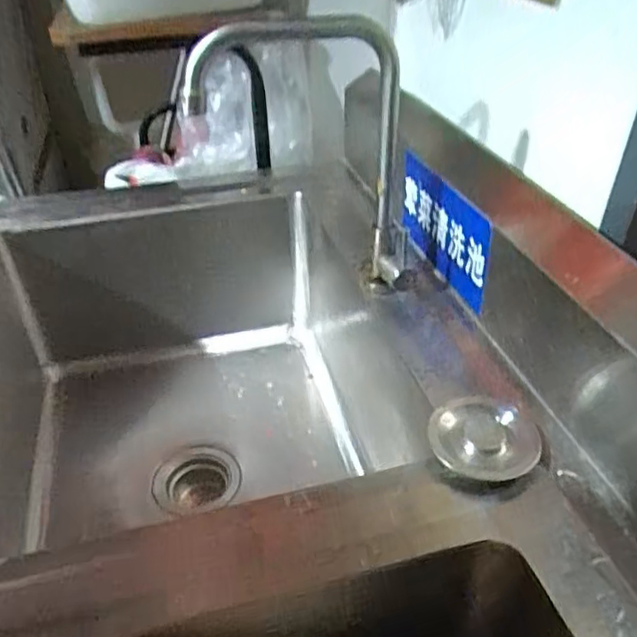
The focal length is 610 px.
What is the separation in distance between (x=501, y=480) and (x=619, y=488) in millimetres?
82

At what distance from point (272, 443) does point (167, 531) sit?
0.43 m

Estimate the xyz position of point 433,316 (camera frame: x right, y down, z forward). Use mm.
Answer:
(126, -2, 668)

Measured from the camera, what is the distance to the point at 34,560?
0.41 metres

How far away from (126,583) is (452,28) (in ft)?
2.39

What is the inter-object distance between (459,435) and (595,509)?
0.11 meters

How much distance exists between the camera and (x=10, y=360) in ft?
2.92

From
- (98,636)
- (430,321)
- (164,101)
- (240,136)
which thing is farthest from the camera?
(164,101)

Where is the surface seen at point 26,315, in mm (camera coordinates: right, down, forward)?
(-412, -4, 858)

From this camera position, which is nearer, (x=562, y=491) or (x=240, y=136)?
(x=562, y=491)

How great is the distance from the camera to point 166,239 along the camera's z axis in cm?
85.5

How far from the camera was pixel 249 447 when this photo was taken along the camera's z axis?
2.853 feet

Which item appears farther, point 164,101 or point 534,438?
point 164,101

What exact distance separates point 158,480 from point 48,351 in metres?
0.27

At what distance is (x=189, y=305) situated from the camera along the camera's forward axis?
0.93m

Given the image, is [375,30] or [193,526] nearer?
[193,526]

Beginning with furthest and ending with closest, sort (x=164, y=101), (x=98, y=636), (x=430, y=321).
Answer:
(x=164, y=101), (x=430, y=321), (x=98, y=636)

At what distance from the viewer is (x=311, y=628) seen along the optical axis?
418 millimetres

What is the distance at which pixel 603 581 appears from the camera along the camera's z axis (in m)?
0.39

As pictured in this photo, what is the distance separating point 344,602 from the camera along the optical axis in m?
0.41

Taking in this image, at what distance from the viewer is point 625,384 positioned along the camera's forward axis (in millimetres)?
500

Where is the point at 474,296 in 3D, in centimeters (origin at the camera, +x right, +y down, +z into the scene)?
(15.2, -2.1, 59.4)

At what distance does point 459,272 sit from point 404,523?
284mm
